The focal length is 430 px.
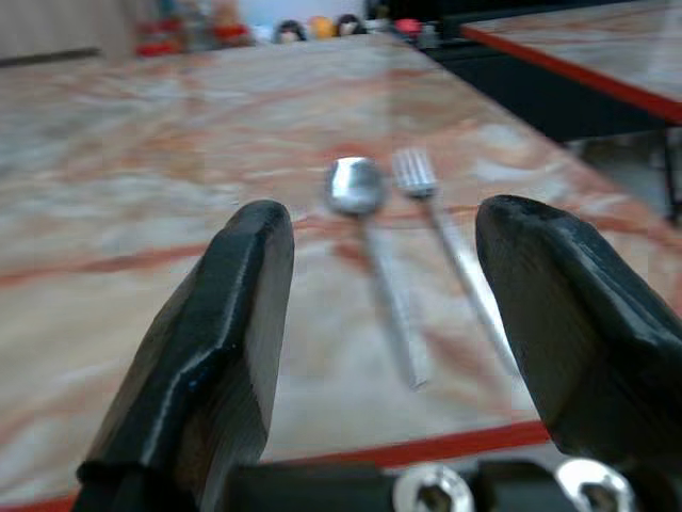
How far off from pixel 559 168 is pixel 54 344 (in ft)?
1.148

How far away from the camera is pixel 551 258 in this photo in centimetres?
6.8

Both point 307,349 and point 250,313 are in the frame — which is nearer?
point 250,313

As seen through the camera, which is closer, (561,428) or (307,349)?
(561,428)

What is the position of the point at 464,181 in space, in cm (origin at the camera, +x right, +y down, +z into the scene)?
(9.3, -5.2, 32.3)

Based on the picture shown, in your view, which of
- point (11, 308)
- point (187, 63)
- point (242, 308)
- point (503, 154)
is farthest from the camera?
point (187, 63)

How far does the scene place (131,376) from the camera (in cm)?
5.8

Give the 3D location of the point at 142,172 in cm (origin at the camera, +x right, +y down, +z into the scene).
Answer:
(-18.5, -7.4, 39.9)

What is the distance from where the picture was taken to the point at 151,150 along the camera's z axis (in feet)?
1.470

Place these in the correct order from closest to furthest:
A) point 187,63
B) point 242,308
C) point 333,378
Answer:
point 242,308, point 333,378, point 187,63

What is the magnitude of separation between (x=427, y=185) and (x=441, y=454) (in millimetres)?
213

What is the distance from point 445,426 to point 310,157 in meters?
0.285

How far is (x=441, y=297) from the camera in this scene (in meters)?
0.216

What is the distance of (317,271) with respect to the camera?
0.242m

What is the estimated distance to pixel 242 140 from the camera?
17.78 inches

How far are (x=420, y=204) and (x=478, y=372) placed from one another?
0.148 m

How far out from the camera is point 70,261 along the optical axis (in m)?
0.272

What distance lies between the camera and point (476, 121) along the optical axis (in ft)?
1.468

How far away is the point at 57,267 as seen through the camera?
10.49 inches

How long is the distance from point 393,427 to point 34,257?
10.17 inches

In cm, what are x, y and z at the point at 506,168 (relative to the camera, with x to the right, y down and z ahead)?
(13.1, -6.6, 33.9)

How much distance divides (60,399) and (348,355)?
123 millimetres
